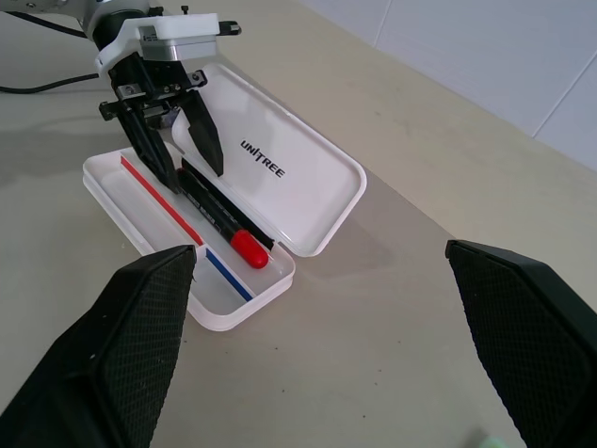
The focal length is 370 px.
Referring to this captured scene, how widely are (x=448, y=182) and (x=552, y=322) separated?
437 mm

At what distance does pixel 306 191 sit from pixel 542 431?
24.5 centimetres

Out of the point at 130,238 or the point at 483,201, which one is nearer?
the point at 130,238

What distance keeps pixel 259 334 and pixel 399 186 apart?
0.26 metres

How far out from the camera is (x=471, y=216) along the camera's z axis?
0.43 meters

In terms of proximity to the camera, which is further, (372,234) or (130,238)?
(372,234)

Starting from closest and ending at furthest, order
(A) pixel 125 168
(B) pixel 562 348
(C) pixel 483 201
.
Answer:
(B) pixel 562 348, (A) pixel 125 168, (C) pixel 483 201

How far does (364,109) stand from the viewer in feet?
1.83

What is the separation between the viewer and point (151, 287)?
0.07 meters

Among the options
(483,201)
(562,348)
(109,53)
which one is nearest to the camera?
(562,348)

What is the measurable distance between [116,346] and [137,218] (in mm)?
254

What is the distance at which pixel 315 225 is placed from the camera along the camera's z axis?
0.966 ft

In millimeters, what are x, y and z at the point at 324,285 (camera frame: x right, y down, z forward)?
(21, 51, 304)

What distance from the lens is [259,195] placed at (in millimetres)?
318

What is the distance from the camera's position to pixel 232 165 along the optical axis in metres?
0.33

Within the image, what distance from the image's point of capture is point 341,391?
0.24 meters

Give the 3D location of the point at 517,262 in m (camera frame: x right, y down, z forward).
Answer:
(0.045, 0.008, 0.076)

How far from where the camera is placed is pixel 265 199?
0.32m

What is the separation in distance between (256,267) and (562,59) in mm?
610

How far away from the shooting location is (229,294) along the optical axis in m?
0.27

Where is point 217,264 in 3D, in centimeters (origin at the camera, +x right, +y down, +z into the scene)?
(-6.1, 3.1, 27.8)

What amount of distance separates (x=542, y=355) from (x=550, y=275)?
0.02m

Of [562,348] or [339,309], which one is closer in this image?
[562,348]
